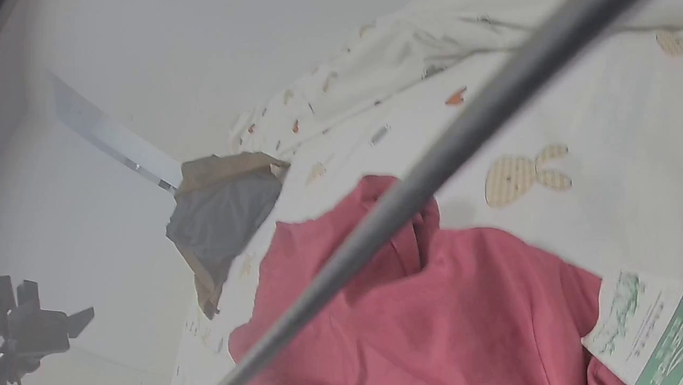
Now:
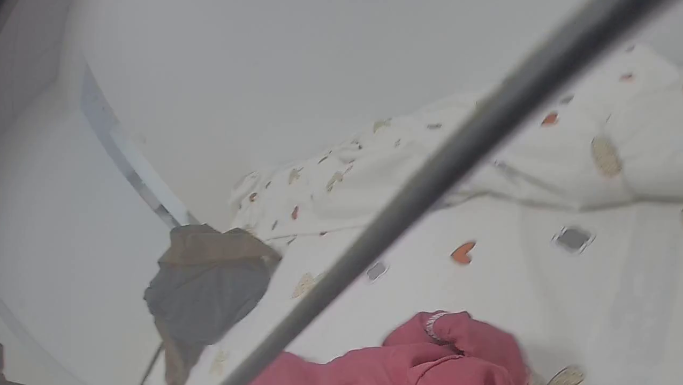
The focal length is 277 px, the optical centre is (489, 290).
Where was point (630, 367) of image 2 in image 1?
[609, 139]
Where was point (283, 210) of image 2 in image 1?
[284, 128]
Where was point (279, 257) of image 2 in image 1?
[287, 164]
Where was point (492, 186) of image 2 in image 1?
[478, 42]
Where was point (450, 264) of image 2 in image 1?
[446, 107]
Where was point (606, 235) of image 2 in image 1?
[585, 58]
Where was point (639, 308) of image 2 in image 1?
[616, 100]
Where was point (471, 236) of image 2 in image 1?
[462, 85]
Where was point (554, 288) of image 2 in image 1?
[538, 100]
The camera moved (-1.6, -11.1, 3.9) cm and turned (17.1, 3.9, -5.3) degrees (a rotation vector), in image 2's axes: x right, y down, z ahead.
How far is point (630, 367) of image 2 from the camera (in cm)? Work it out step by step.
Match in image 1: (609, 139)
Lens distortion: too large to triangulate
Estimated depth: about 19.9 cm
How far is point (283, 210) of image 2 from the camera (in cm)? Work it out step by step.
Match in image 1: (284, 128)
Lens distortion: too large to triangulate
Estimated depth: about 77.2 cm
